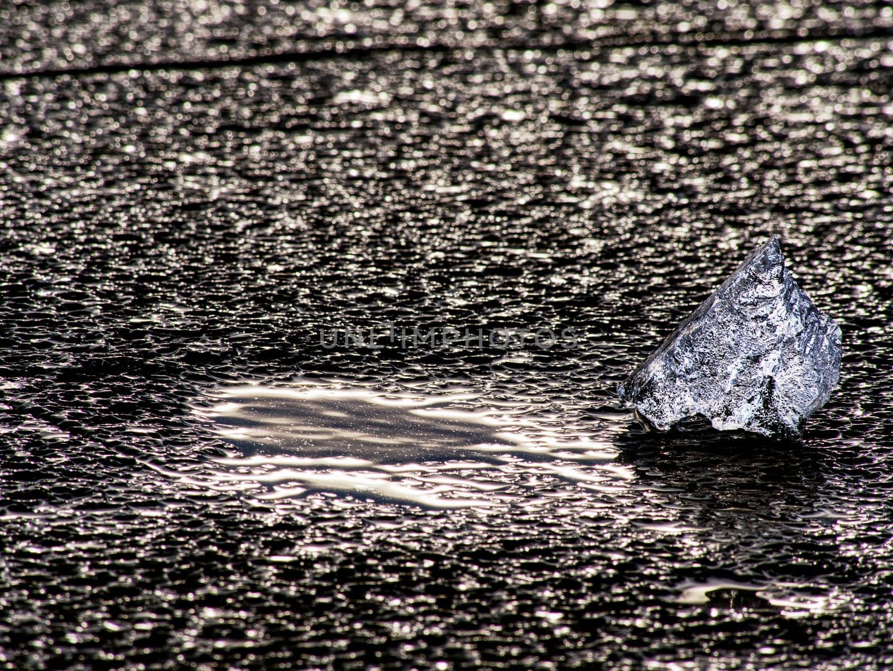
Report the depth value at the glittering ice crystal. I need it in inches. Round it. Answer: approx. 43 inches
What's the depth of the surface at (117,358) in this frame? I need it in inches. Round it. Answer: approx. 45 inches
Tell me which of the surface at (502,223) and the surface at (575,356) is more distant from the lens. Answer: the surface at (502,223)
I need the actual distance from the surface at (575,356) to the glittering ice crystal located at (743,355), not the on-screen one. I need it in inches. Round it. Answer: approx. 5 inches
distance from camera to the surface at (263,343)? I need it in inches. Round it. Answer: approx. 46 inches
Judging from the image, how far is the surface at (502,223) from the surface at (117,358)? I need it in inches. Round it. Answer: approx. 15 inches
